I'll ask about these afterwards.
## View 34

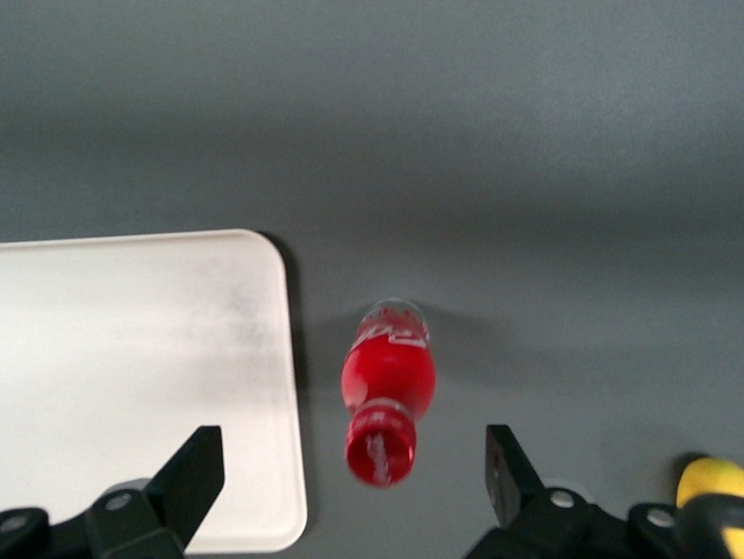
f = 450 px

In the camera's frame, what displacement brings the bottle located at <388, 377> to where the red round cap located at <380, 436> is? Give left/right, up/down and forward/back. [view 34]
left: 4 millimetres; down: 12 millimetres; back: 50 millimetres
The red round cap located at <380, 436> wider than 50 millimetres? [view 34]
no
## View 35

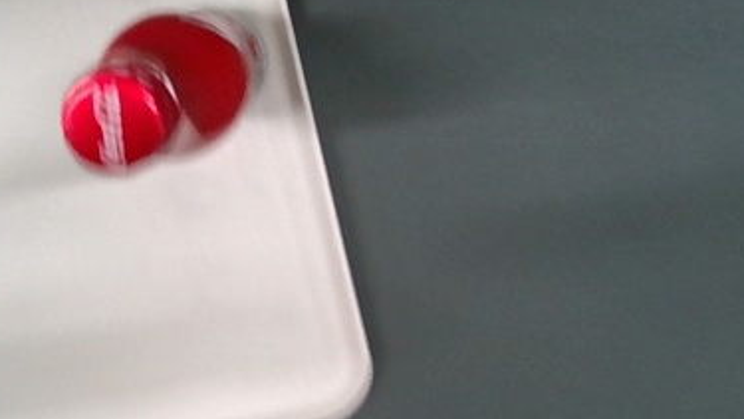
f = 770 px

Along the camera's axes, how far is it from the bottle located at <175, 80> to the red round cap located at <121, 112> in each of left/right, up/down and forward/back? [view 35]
left: 10 millimetres; down: 10 millimetres; back: 15 millimetres
